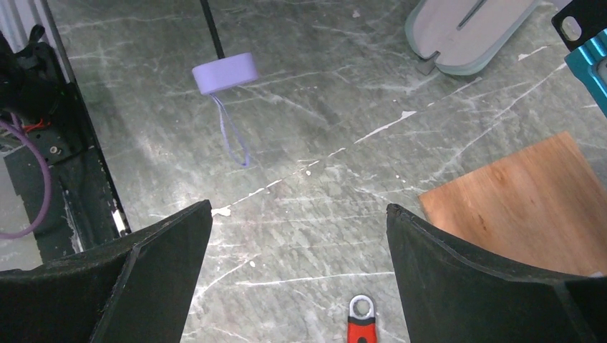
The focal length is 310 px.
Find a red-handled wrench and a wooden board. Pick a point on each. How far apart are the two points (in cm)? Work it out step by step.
Red-handled wrench: pixel (361, 323), depth ~ 38.0 cm
Wooden board: pixel (523, 207), depth ~ 39.8 cm
Gap across the image ~ 25.5 cm
Depth gap = 39.8 - 38.0 = 1.8 cm
Distance = sqrt(gap across the image**2 + depth gap**2) = sqrt(25.5**2 + 1.8**2) = 25.6 cm
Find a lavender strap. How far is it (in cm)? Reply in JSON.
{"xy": [230, 150], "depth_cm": 44.4}
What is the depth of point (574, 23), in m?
0.144
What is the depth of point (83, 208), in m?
0.434
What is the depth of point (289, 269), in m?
0.408
